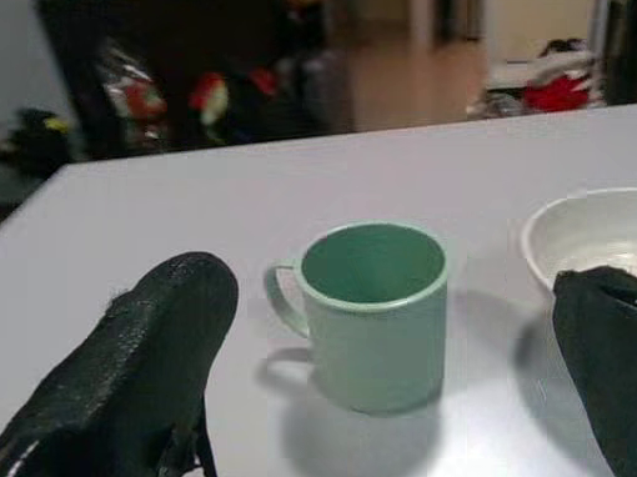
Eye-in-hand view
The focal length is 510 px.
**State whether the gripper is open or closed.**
open

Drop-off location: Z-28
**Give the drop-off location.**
Z-28

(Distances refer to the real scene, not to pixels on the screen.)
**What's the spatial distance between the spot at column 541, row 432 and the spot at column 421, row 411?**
2.5 inches

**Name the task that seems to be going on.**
picking up a green mug

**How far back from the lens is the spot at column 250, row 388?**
12.4 inches

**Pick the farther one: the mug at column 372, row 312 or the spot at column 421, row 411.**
the spot at column 421, row 411

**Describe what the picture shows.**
A pale green mug and a white bowl sit on a white table between two dark gripper fingers, with a blurry, cluttered room in the background.

